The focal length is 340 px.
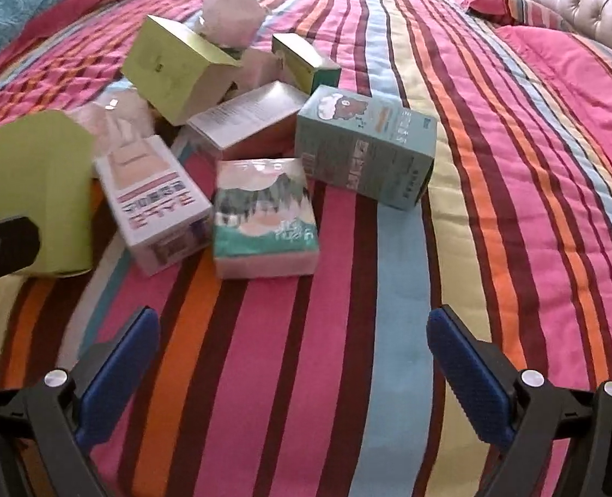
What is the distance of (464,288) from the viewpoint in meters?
0.181

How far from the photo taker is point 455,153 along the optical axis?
25.5 cm

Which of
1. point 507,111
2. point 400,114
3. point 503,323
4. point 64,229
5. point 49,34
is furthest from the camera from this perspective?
point 49,34

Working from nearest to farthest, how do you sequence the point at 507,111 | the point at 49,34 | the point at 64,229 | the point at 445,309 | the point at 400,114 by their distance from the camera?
the point at 445,309
the point at 64,229
the point at 400,114
the point at 507,111
the point at 49,34

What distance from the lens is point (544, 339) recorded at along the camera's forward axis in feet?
0.532

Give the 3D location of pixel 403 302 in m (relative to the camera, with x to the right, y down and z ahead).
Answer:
(0.052, 0.029, 0.172)

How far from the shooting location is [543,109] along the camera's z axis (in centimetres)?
35.3

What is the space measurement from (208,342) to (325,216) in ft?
0.331

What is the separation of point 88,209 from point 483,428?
0.684ft

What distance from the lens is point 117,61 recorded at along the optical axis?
1.033 ft

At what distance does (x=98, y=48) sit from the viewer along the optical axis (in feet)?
1.123

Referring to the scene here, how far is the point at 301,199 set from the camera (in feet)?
0.581

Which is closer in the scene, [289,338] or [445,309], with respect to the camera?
[445,309]

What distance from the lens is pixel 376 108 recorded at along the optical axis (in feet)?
0.636

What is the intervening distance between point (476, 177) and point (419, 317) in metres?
0.140

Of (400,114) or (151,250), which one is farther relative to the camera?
(400,114)

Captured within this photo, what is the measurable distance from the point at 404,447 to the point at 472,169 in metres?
0.214

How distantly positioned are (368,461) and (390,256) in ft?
0.370

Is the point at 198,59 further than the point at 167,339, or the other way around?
the point at 198,59

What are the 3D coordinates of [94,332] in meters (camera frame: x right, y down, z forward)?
(-0.108, 0.046, 0.144)

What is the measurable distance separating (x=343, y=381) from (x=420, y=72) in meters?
0.359

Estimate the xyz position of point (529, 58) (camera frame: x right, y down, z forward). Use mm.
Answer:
(467, -371, 485)

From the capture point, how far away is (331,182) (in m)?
0.214
